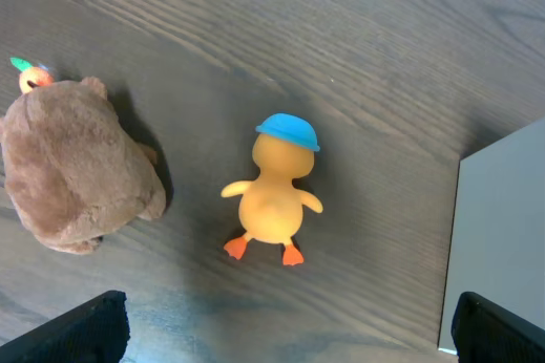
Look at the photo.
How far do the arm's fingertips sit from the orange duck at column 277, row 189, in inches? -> 6.5in.
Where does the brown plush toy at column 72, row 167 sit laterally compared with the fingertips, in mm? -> Left by 119mm.
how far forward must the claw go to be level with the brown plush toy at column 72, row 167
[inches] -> 4.2in.
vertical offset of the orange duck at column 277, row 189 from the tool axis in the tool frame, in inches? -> Down by 1.6in.
